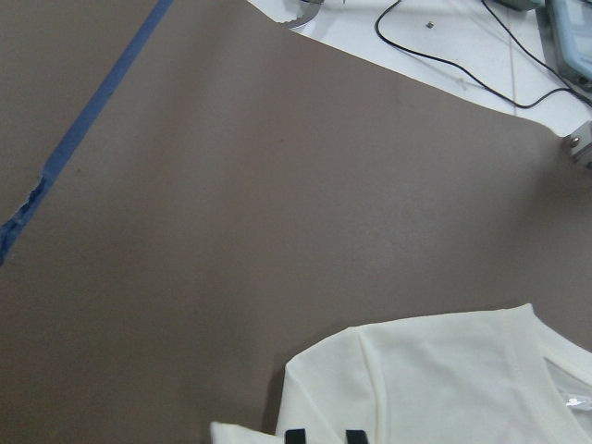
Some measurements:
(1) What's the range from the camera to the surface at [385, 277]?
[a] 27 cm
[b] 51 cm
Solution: a
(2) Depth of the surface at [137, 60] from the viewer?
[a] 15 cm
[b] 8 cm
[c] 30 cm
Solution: c
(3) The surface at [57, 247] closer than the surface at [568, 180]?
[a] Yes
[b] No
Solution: a
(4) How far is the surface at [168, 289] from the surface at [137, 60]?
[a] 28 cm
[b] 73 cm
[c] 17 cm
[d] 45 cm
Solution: c
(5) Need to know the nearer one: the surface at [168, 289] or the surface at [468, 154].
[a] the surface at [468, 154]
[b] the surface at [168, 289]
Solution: b
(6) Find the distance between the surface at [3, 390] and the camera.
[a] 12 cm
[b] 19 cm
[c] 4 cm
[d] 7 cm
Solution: b
